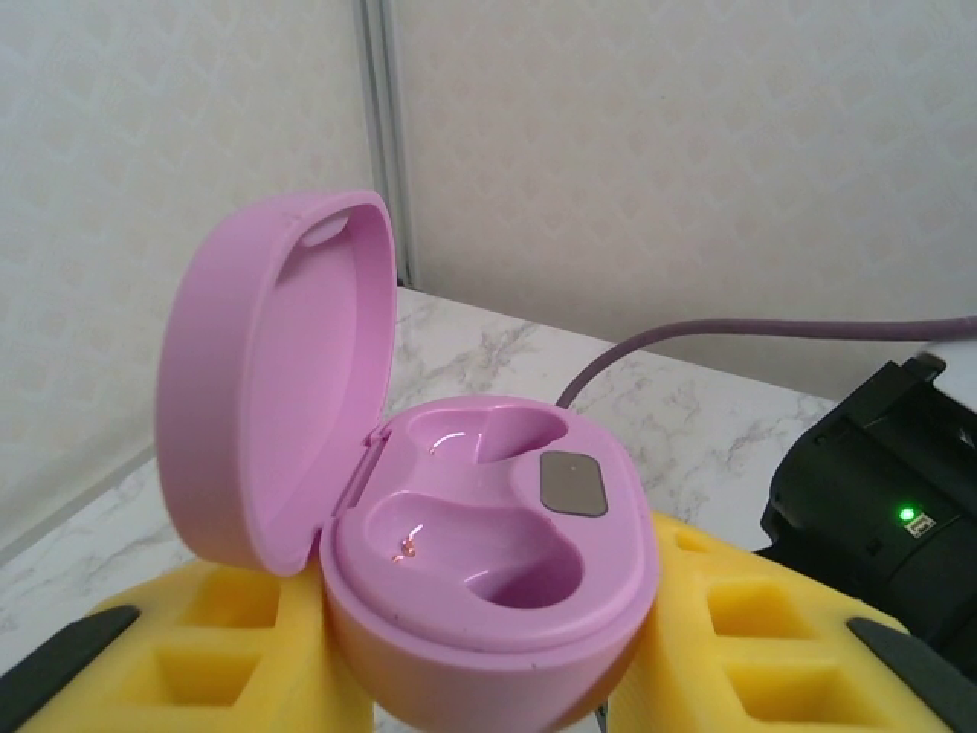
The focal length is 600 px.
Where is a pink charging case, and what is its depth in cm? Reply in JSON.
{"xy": [480, 533], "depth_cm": 7.4}
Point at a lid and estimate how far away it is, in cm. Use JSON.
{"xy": [283, 319], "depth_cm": 7.6}
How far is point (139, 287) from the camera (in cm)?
57.2
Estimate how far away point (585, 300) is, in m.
0.82
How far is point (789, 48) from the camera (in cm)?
56.1
